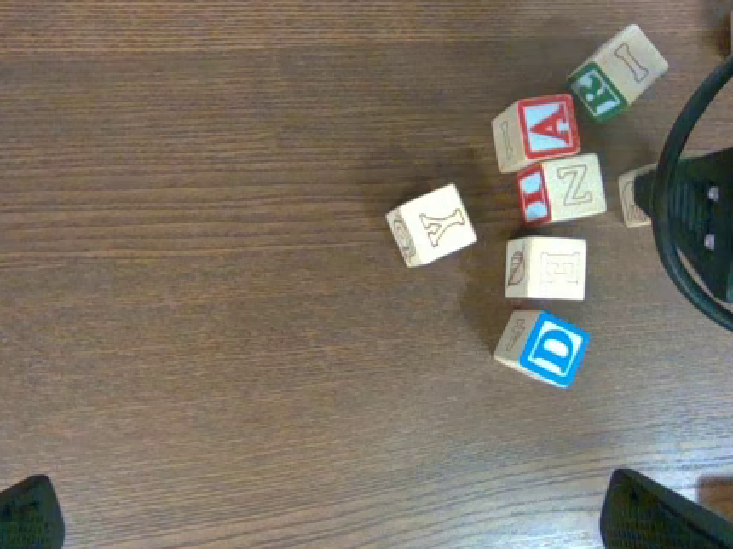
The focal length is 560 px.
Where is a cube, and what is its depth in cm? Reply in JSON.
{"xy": [536, 135], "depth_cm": 27.2}
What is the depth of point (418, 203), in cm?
26.5
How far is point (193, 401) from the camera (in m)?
0.283
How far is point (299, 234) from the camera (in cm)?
28.9
